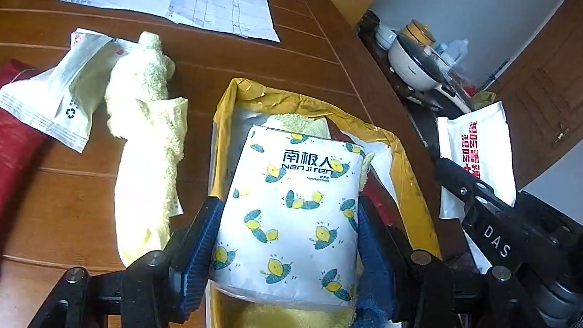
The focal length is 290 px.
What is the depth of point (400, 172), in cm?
26.3
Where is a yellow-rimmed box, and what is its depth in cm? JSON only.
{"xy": [399, 158], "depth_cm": 27.0}
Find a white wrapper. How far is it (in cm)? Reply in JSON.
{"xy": [59, 97], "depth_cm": 13.1}
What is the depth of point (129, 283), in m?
0.062
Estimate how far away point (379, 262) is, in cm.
7.7
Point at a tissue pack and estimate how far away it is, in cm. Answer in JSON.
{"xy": [297, 219], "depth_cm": 10.0}
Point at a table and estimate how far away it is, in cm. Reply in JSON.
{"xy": [301, 55], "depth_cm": 38.1}
